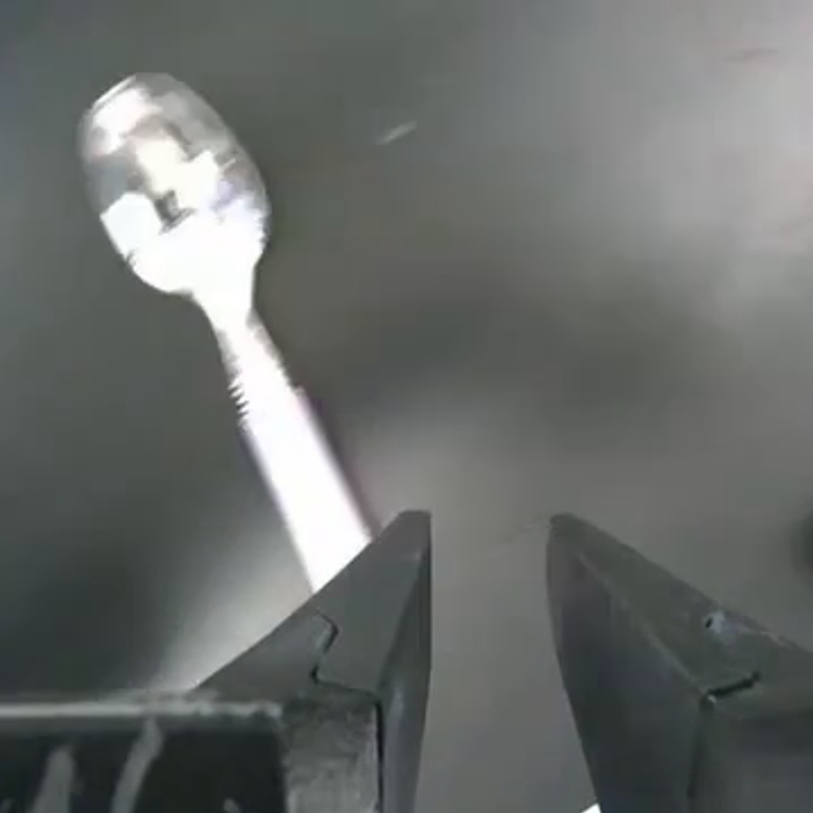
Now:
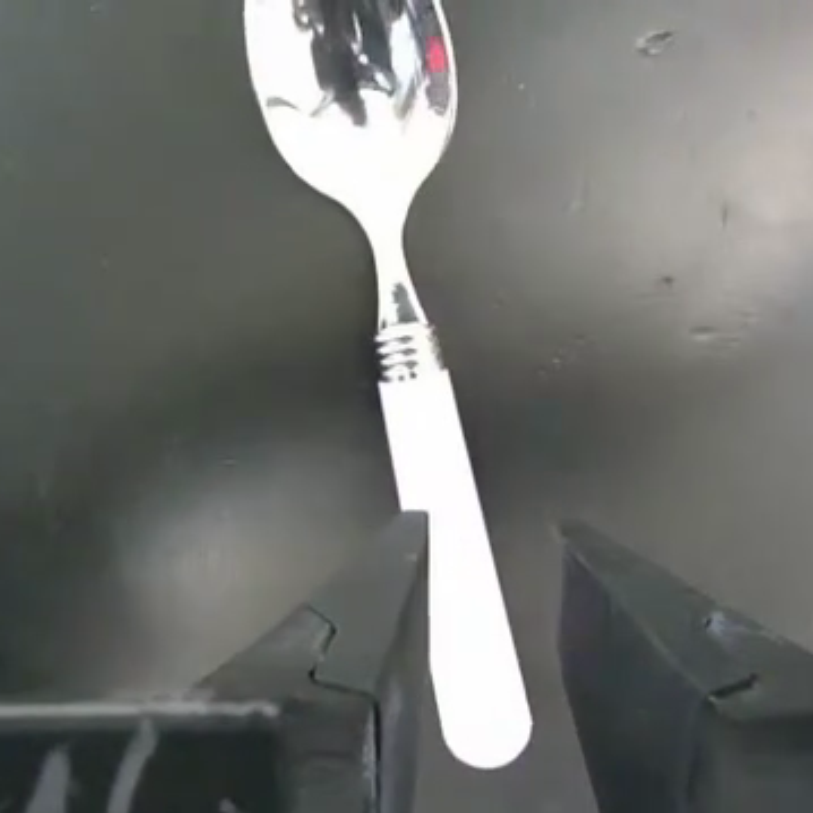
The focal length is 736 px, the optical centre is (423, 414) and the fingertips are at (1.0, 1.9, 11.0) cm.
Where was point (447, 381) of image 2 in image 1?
[300, 401]
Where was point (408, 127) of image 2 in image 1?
[226, 223]
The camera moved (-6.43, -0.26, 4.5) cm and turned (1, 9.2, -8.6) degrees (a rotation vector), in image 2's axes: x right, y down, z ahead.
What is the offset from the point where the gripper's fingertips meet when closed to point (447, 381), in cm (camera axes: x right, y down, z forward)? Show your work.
In image 1: (300, 401)
Lens distortion: small
Without the rotation = (300, 401) rotated by (-1, -9.2, 8.6) degrees = (177, 385)
Shift in x = 177 - 447 = -270 px
Pixels from centre = 177 - 423 = -246 px
Depth = (focal length * move right - pixels from centre * move ahead) / shift = (736 * (-6.43) - (-246) * 4.5) / (-270) = (-4732.48 - (-1107)) / (-270) = -3625.48 / (-270) = 13.4 cm
Right of the camera = (x - centre x) * depth / focal length = (447 - 423) * 13.4 / 736 = 0.4 cm
Down from the camera = (y - centre y) * depth / focal length = (381 - 414) * 13.4 / 736 = -0.6 cm
Offset = (right, down, depth) - fingertips = (0.4, -0.6, 13.4) - (1.0, 1.9, 11.0) = (-0.6, -2.5, 2.4) cm
Between the fingers? no
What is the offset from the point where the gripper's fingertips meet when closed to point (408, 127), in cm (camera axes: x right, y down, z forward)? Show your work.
In image 1: (226, 223)
Lens distortion: small
Without the rotation = (226, 223) rotated by (-1, -9.2, 8.6) degrees = (127, 189)
Shift in x = 127 - 408 = -281 px
Pixels from centre = 127 - 423 = -296 px
Depth = (focal length * move right - pixels from centre * move ahead) / shift = (736 * (-6.43) - (-296) * 4.5) / (-281) = (-4732.48 - (-1332)) / (-281) = -3400.48 / (-281) = 12.1 cm
Right of the camera = (x - centre x) * depth / focal length = (408 - 423) * 12.1 / 736 = -0.2 cm
Down from the camera = (y - centre y) * depth / focal length = (127 - 414) * 12.1 / 736 = -4.7 cm
Offset = (right, down, depth) - fingertips = (-0.2, -4.7, 12.1) - (1.0, 1.9, 11.0) = (-1.2, -6.6, 1.1) cm
Between the fingers? no
